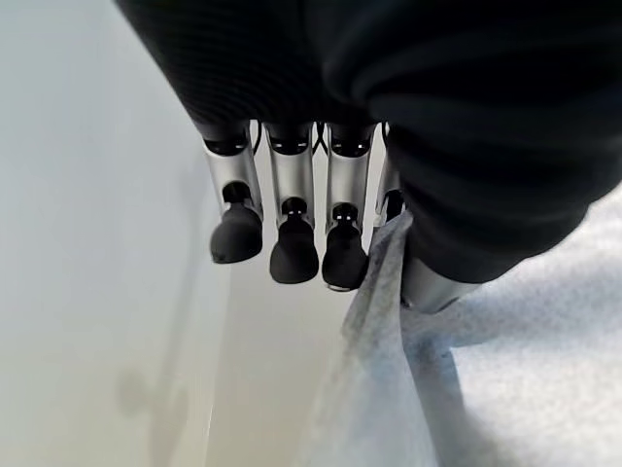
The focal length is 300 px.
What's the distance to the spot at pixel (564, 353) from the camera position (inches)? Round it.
5 inches
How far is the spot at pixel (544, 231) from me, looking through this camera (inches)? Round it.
3 inches
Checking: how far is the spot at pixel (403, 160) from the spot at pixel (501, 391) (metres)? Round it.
0.11 metres
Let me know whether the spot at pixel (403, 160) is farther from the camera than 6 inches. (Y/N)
N
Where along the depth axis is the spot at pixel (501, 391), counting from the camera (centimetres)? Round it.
12 centimetres
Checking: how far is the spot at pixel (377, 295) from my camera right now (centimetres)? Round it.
10 centimetres
